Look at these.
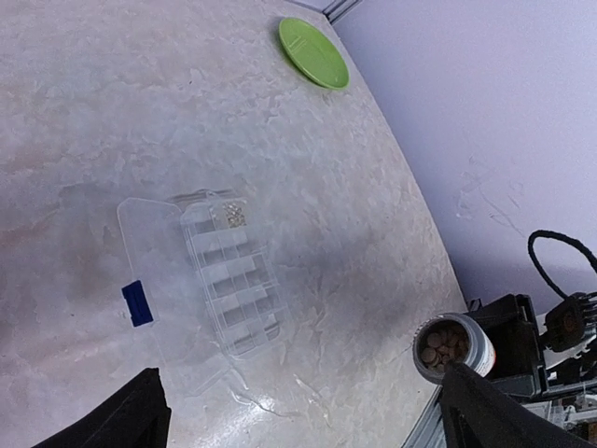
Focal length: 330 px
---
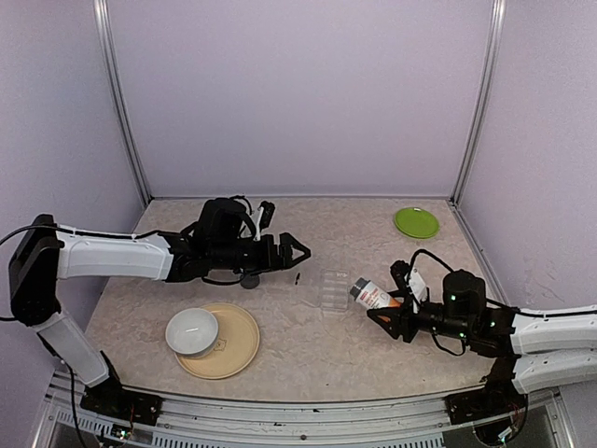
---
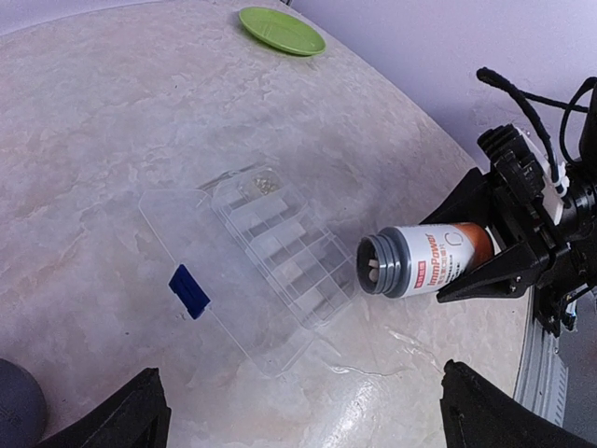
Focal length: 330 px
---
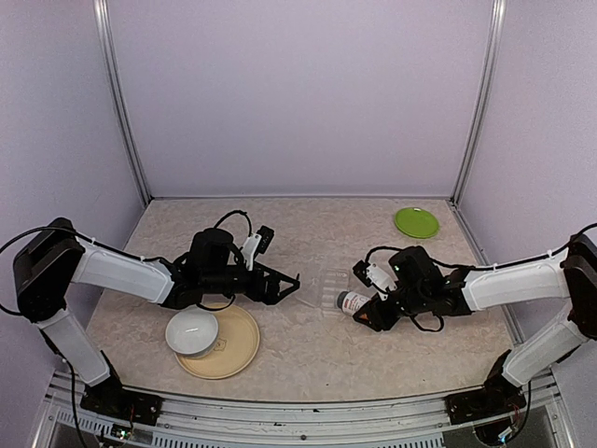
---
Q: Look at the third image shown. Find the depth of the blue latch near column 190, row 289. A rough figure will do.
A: 20 cm.
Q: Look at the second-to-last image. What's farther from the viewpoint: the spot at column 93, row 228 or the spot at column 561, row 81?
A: The spot at column 561, row 81.
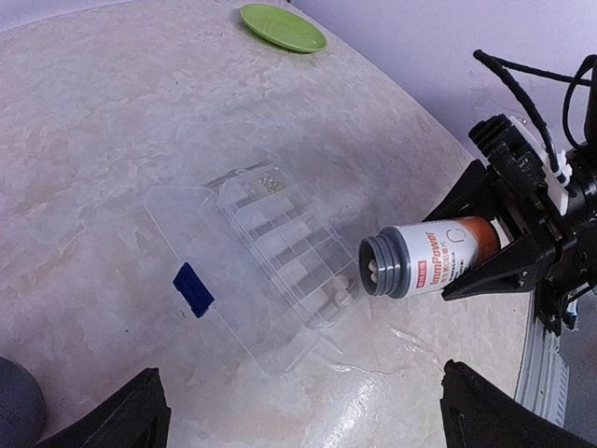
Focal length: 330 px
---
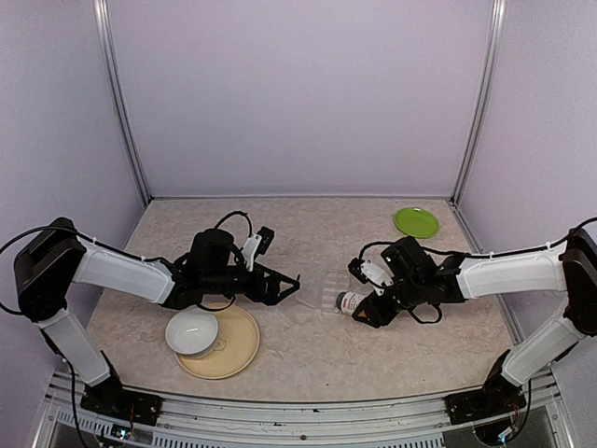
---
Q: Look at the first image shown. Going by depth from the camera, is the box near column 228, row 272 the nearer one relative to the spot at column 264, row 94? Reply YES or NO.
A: YES.
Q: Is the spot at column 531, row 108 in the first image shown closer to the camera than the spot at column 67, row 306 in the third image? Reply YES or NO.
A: NO.
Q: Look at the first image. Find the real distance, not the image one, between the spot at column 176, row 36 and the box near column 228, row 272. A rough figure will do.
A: 27 cm.
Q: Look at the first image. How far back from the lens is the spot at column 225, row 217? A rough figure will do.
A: 28 cm.
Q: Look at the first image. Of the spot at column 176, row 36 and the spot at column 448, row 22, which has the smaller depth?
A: The spot at column 176, row 36.
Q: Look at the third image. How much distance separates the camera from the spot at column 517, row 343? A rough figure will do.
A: 32 cm.
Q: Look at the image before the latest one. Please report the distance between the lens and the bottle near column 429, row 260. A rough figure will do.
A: 20 cm.
